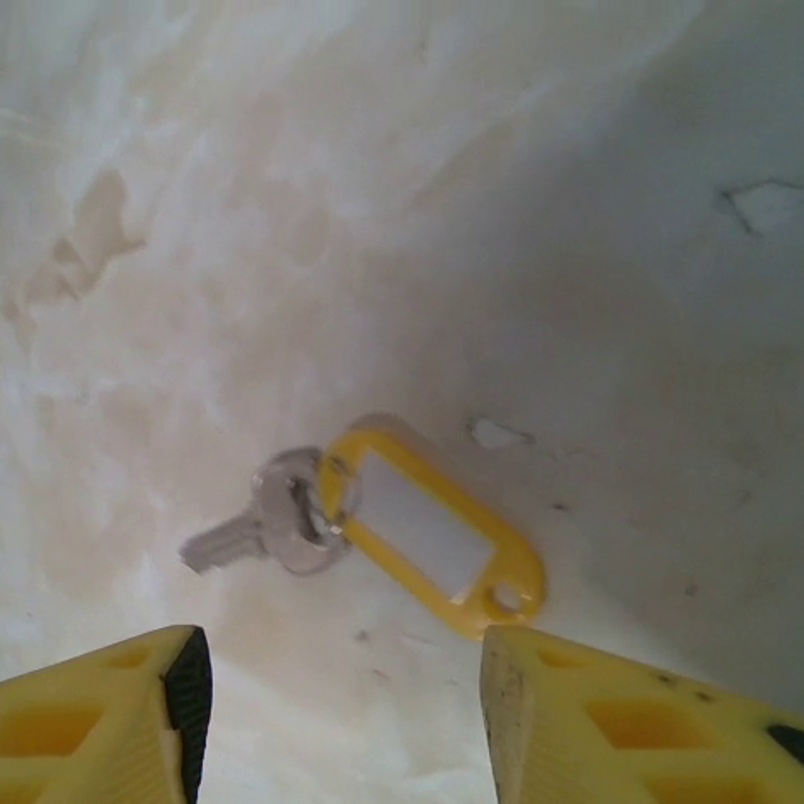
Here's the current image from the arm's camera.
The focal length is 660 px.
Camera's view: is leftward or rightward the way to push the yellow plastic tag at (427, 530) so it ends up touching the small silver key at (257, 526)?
leftward
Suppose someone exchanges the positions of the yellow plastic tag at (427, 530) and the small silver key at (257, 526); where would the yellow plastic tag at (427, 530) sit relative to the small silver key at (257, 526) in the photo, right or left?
left
